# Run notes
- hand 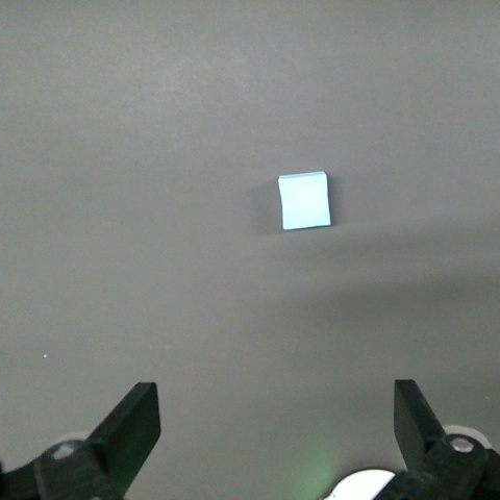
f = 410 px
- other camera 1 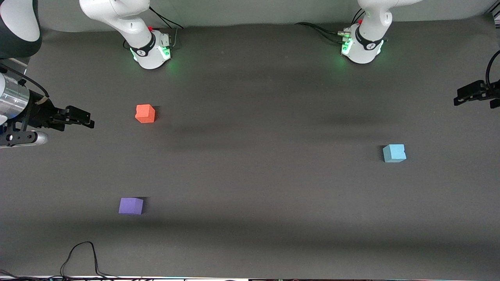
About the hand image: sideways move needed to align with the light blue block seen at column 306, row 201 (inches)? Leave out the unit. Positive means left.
-0.5

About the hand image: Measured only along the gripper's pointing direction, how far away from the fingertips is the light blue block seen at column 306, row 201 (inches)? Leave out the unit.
13.4

